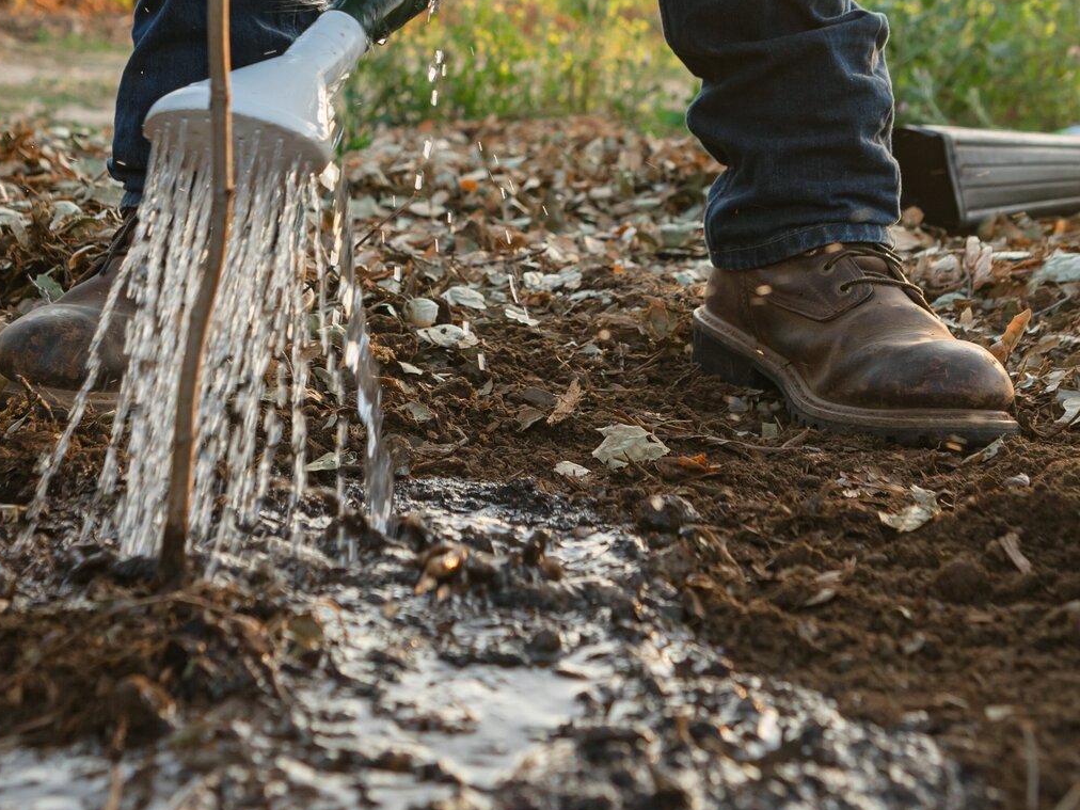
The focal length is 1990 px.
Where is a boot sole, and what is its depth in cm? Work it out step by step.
Pixel: (831, 415)
Endpoints: (693, 346), (1015, 430)
Apparent size = √((1015 − 693)² + (430 − 346)²) = 333 px
True size ≈ 22.4 cm
Distance from the camera = focal length × true size ÷ apparent size = 1990 × 22.4 ÷ 333 = 133.9 cm
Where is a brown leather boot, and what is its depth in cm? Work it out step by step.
Pixel: (852, 348)
Endpoints: (707, 290), (1010, 409)
Apparent size = √((1010 − 707)² + (409 − 290)²) = 326 px
True size ≈ 22.1 cm
Distance from the camera = focal length × true size ÷ apparent size = 1990 × 22.1 ÷ 326 = 134.9 cm
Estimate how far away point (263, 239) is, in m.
1.060
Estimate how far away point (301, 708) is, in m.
0.947
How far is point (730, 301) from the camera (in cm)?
142.6
